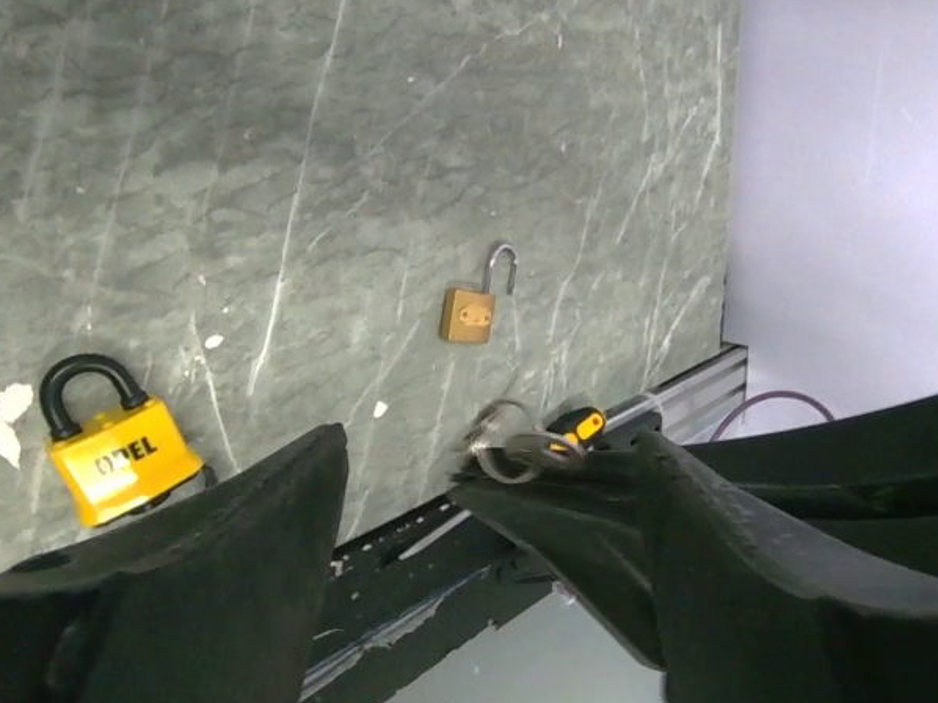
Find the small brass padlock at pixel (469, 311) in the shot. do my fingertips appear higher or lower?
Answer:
lower
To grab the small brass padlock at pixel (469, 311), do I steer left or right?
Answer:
left
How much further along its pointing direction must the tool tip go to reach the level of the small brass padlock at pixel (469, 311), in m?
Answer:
0.203 meters
